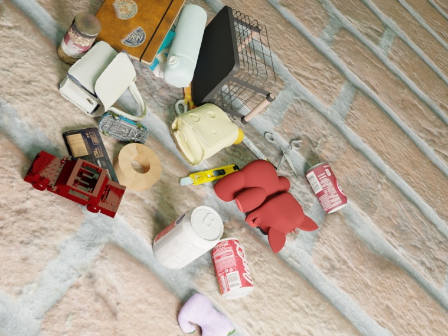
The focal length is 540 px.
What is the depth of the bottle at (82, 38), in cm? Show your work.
Edges: (92, 14), (65, 63)
True span across the view ≈ 11.3 cm
Apparent span = sqrt((92 - 65)^2 + (63 - 14)^2) = 56 px
Depth = focal length * true span / apparent span = 540 * 11.3 / 56 = 109.0 cm
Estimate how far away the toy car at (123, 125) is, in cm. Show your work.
Edges: (99, 119), (146, 139)
True span across the view ≈ 10.2 cm
Apparent span = sqrt((146 - 99)^2 + (139 - 119)^2) = 51 px
Depth = focal length * true span / apparent span = 540 * 10.2 / 51 = 108.0 cm
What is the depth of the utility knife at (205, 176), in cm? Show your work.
Edges: (179, 182), (239, 169)
True span across the view ≈ 13.3 cm
Apparent span = sqrt((239 - 179)^2 + (182 - 169)^2) = 61 px
Depth = focal length * true span / apparent span = 540 * 13.3 / 61 = 117.7 cm
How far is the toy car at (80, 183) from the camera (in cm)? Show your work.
Edges: (31, 162), (121, 200)
True span across the view ≈ 17.0 cm
Apparent span = sqrt((121 - 31)^2 + (200 - 162)^2) = 98 px
Depth = focal length * true span / apparent span = 540 * 17.0 / 98 = 93.7 cm
